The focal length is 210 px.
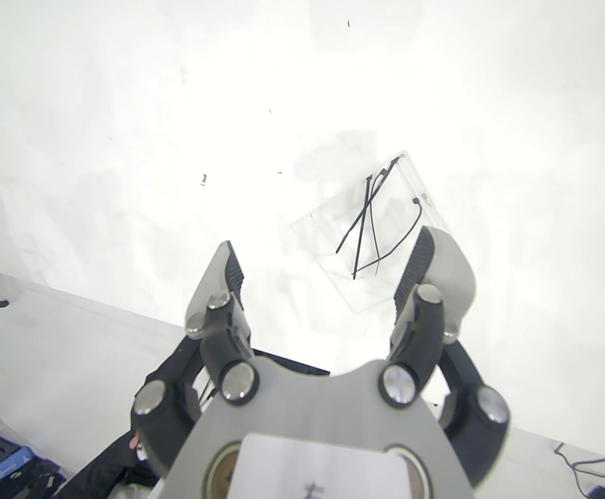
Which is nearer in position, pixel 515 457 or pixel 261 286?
pixel 261 286

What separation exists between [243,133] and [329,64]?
0.09 metres

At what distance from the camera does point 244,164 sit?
189 mm

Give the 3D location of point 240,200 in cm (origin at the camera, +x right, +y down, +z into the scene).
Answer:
(-7.7, -3.2, 20.3)

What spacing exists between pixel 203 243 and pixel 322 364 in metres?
0.20

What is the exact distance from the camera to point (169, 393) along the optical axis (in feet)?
0.22

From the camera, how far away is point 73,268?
28.4cm

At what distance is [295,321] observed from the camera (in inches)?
9.70

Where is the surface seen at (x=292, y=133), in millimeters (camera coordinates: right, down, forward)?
(-23, -82, 172)

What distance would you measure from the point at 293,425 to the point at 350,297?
0.17 meters

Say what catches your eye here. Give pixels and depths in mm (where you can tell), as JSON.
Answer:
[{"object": "table", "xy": [142, 141], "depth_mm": 200}, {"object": "zip ties", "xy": [369, 222]}, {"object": "clear tray", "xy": [321, 236]}]

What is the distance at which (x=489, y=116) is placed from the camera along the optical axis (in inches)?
5.67

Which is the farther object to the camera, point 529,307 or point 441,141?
point 529,307

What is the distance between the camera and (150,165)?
20.8 cm

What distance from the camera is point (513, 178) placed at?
0.506ft

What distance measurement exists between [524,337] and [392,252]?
0.486 feet

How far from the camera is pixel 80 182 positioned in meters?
0.23
